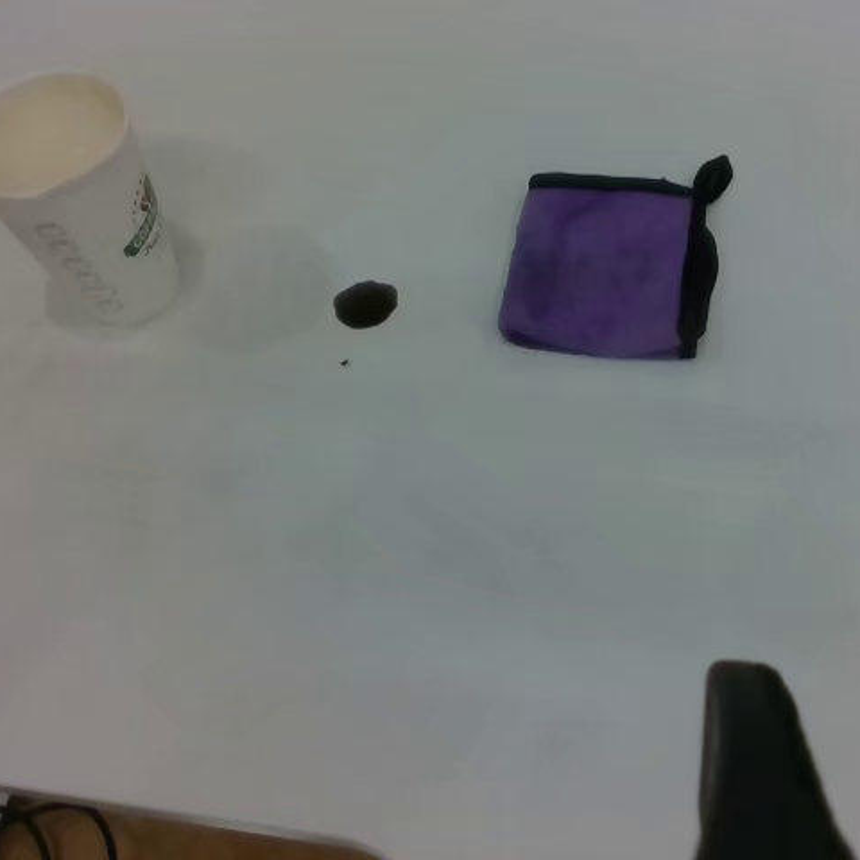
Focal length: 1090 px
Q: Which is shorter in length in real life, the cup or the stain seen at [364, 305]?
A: stain
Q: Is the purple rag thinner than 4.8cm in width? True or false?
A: False.
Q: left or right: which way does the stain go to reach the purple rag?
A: right
